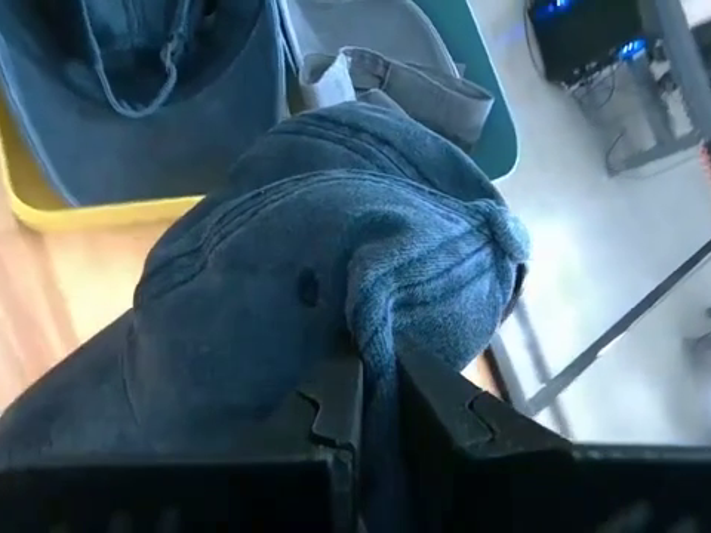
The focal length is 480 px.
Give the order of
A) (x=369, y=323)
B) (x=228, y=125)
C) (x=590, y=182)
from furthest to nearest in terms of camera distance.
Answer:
1. (x=590, y=182)
2. (x=228, y=125)
3. (x=369, y=323)

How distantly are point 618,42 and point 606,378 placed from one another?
159.8cm

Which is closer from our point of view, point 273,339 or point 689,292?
point 273,339

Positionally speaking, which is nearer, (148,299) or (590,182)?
(148,299)

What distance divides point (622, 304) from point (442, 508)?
2.789m

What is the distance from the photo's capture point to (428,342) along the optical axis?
11.0 centimetres

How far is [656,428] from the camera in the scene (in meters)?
2.404

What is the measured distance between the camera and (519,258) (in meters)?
0.124

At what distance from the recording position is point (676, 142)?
8.748 feet

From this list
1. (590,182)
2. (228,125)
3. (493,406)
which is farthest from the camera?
(590,182)

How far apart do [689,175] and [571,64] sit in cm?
154.0

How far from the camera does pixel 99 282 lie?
30.9cm

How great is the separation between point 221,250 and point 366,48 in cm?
38.2

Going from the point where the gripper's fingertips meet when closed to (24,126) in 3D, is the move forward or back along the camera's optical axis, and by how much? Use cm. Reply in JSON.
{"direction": "forward", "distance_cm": 14.1}

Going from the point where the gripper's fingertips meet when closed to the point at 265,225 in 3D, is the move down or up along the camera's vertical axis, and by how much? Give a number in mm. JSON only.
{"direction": "up", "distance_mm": 29}

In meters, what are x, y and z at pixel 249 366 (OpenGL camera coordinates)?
(-0.026, -0.024, -0.115)

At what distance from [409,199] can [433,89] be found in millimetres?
338

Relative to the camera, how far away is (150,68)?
30.7 cm

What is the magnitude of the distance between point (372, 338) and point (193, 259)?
6.1 cm

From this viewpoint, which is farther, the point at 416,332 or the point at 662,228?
the point at 662,228

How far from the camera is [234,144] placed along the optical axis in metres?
0.338

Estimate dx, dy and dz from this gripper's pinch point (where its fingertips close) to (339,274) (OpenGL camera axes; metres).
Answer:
(-0.008, 0.017, 0.000)

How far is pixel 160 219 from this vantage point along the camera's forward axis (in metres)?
0.339

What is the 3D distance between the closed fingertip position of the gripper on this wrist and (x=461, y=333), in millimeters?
21

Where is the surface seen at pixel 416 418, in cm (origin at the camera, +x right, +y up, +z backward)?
(0.9, -2.3, -7.5)

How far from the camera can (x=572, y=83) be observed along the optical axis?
2.530 m

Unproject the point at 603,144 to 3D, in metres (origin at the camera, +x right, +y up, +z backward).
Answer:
(1.399, 0.692, -2.775)
